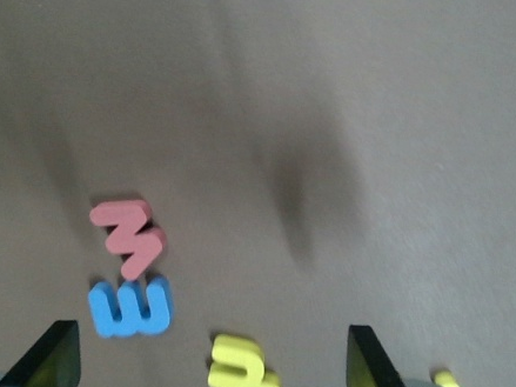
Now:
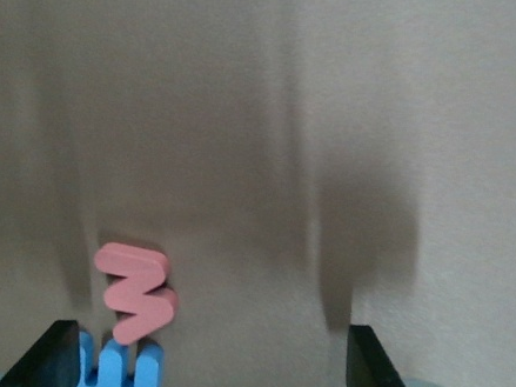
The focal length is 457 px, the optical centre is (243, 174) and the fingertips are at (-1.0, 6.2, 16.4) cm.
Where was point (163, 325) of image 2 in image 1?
[158, 256]
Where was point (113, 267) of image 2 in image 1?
[106, 220]
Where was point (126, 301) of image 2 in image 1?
[123, 245]
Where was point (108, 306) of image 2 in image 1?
[111, 252]
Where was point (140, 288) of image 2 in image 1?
[131, 231]
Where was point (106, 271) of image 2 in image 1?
[101, 224]
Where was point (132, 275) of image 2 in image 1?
[122, 222]
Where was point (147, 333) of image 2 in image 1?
[147, 265]
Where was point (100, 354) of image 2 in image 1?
[117, 293]
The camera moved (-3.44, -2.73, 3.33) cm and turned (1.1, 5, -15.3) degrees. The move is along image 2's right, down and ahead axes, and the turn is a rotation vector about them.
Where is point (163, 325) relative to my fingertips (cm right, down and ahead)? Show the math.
Same point in image 1: (158, 256)
Lens distortion: small
Without the rotation = (158, 256) rotated by (-1.1, -5, 15.3) degrees = (96, 236)
Parallax in y = 236 - 325 = -89 px
Pixels from centre = 236 - 174 = 62 px
Depth = (focal length * move down - pixels from centre * move ahead) / parallax = (457 * (-2.73) - 62 * 3.33) / (-89) = (-1247.61 - 206.46) / (-89) = -1454.07 / (-89) = 16.3 cm
Right of the camera = (x - centre x) * depth / focal length = (163 - 243) * 16.3 / 457 = -2.9 cm
Down from the camera = (y - centre y) * depth / focal length = (325 - 174) * 16.3 / 457 = 5.4 cm
Offset = (right, down, depth) - fingertips = (-2.9, 5.4, 16.3) - (-1.0, 6.2, 16.4) = (-1.9, -0.8, -0.1) cm
Would closing now pinch that exact spot? yes
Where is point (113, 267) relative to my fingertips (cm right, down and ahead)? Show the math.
Same point in image 1: (106, 220)
Lens distortion: small
Without the rotation = (106, 220) rotated by (-1.1, -5, 15.3) degrees = (53, 186)
Parallax in y = 186 - 267 = -81 px
Pixels from centre = 186 - 174 = 12 px
Depth = (focal length * move down - pixels from centre * move ahead) / parallax = (457 * (-2.73) - 12 * 3.33) / (-81) = (-1247.61 - 39.96) / (-81) = -1287.57 / (-81) = 15.9 cm
Right of the camera = (x - centre x) * depth / focal length = (113 - 243) * 15.9 / 457 = -4.5 cm
Down from the camera = (y - centre y) * depth / focal length = (267 - 174) * 15.9 / 457 = 3.2 cm
Offset = (right, down, depth) - fingertips = (-4.5, 3.2, 15.9) - (-1.0, 6.2, 16.4) = (-3.5, -3.0, -0.5) cm
Would closing now pinch that exact spot? no
